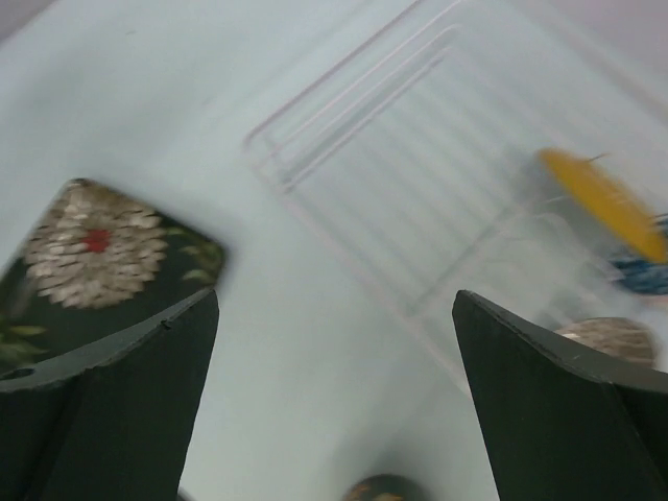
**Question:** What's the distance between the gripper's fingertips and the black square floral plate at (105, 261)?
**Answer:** 34.8 centimetres

